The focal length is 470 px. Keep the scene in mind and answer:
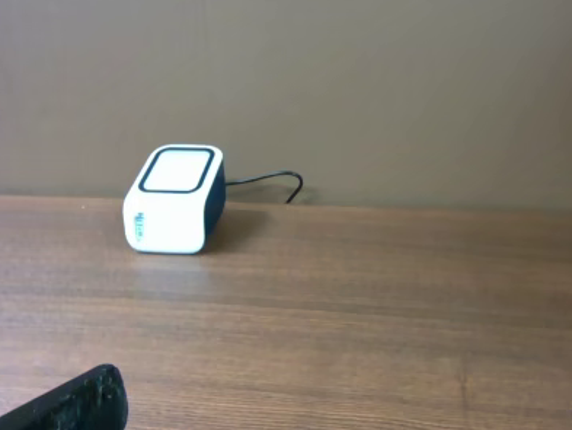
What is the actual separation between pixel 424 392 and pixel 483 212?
33.2 centimetres

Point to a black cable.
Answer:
(274,174)

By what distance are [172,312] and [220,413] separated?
0.132 metres

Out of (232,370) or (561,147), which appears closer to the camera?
(232,370)

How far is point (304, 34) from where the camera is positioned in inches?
22.09

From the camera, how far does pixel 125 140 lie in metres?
0.670

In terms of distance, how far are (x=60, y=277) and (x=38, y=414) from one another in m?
0.471

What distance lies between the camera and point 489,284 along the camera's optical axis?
1.449 feet

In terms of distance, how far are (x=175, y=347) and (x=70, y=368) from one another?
0.076 m

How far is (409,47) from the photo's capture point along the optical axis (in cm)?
54.1

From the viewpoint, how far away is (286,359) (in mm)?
373

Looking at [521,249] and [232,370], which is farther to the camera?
[521,249]

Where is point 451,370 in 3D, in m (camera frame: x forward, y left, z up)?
(0.344, -0.126, -0.119)

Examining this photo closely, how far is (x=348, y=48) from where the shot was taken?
55.7cm

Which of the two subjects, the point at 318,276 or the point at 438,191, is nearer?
the point at 318,276

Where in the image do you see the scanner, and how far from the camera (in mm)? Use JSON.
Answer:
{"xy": [175, 198], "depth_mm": 522}

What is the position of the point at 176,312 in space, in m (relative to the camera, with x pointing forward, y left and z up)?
(0.438, 0.095, -0.087)

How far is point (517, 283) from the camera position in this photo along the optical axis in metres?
0.441

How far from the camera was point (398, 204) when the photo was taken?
62.6 cm
